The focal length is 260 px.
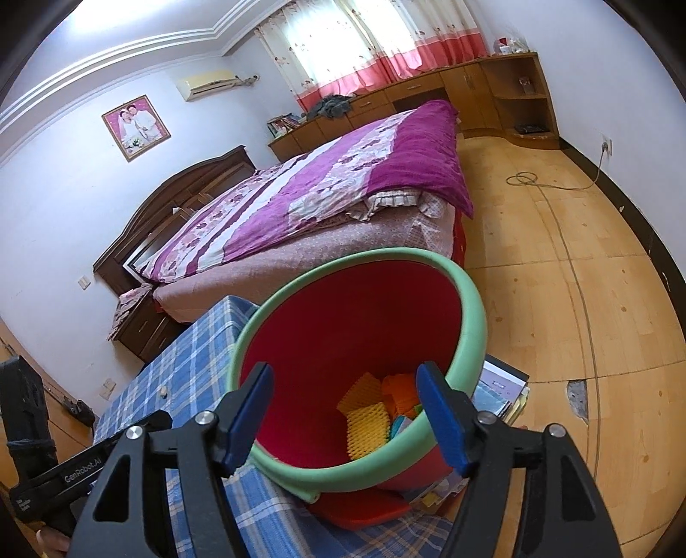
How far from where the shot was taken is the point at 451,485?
0.293m

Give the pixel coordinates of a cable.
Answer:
(570, 258)

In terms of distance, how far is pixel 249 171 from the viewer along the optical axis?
2.630 metres

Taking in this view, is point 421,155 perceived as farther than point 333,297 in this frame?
Yes

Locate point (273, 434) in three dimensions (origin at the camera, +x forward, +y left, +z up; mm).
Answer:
(235, 71, -137)

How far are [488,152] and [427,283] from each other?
7.161ft

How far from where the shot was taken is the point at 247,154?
8.924 ft

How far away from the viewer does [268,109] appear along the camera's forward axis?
291.7 cm

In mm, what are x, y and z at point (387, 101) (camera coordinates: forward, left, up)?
(2173, -457, 2065)

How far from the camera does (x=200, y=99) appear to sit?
2070 millimetres

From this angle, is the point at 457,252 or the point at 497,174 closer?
the point at 457,252

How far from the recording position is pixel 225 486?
0.603 ft

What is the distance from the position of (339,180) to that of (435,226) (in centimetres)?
35.9

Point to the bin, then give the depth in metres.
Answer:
(343, 326), 0.354 metres

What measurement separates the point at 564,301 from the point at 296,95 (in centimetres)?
350.5

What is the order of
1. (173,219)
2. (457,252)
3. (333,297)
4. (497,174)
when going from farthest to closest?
(173,219), (497,174), (457,252), (333,297)

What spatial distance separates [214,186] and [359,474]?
2.805 metres

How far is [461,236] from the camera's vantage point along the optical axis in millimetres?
757

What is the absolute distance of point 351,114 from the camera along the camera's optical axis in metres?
2.407
